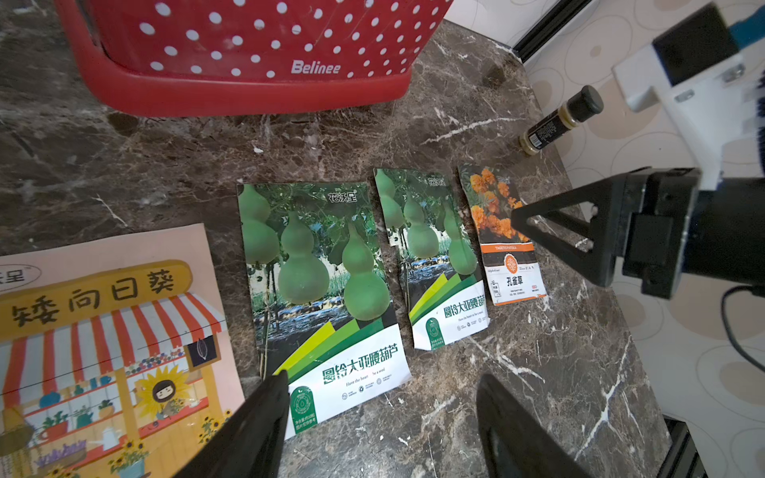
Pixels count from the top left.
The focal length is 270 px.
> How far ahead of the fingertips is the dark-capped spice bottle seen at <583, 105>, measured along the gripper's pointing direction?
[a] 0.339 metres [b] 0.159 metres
[a]
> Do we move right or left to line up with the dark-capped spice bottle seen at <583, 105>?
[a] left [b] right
[b]
